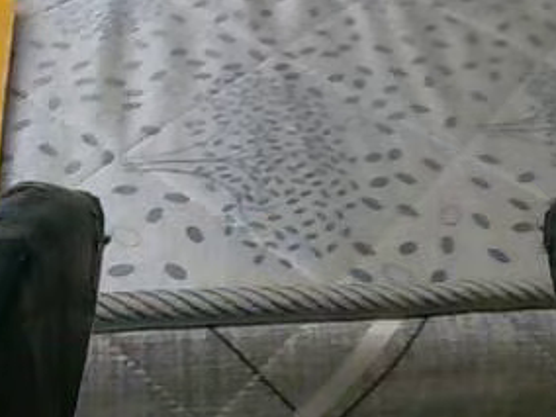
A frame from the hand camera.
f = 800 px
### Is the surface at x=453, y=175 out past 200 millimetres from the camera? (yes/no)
yes

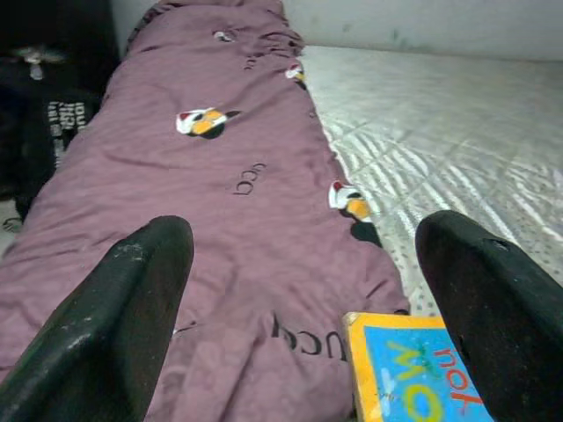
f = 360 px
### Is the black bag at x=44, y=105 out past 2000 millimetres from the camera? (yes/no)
no

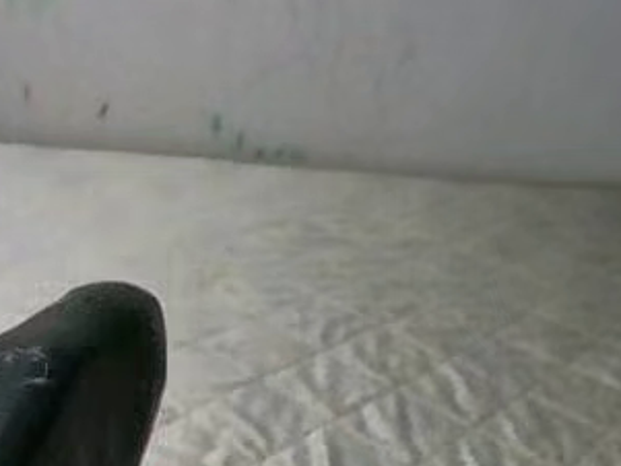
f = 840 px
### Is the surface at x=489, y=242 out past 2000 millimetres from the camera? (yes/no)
no

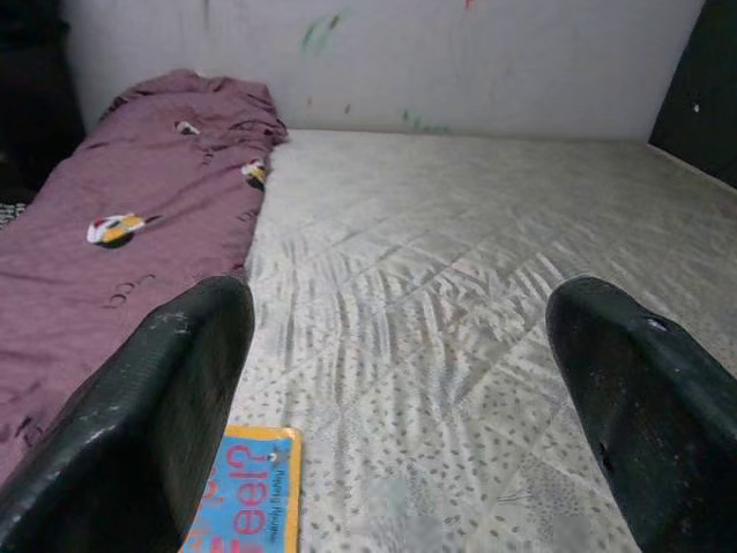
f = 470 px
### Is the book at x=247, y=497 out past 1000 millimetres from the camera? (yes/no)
no

